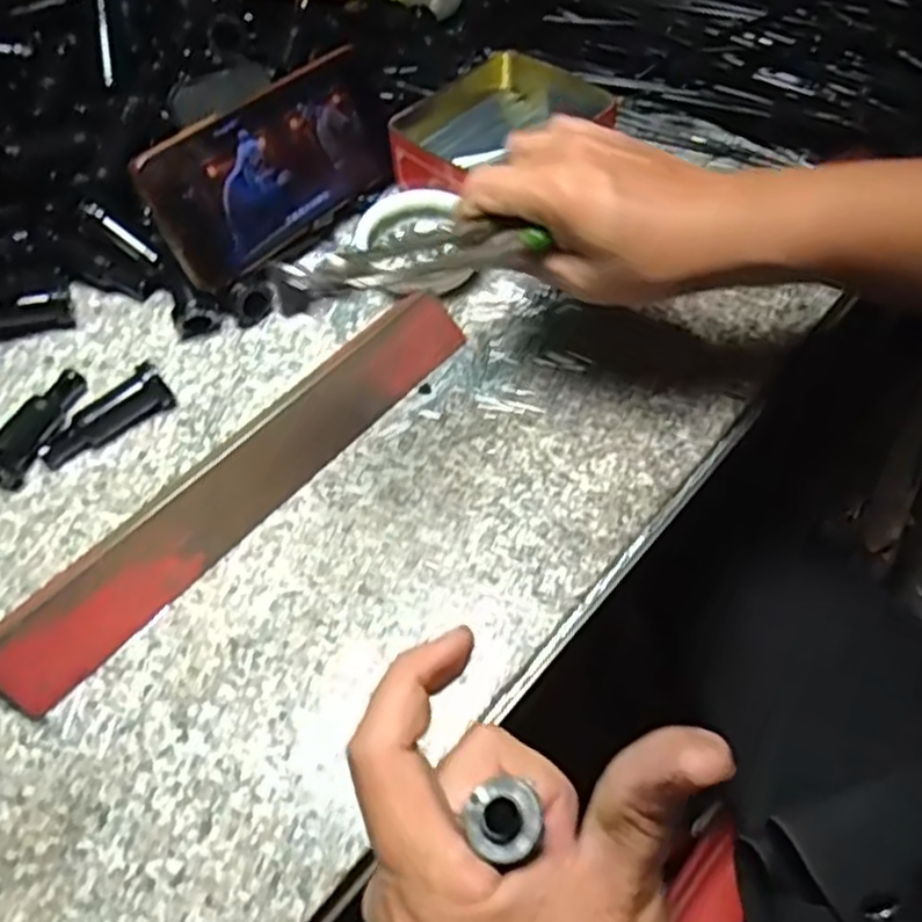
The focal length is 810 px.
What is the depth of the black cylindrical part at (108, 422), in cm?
40.2
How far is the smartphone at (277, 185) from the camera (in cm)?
46.7
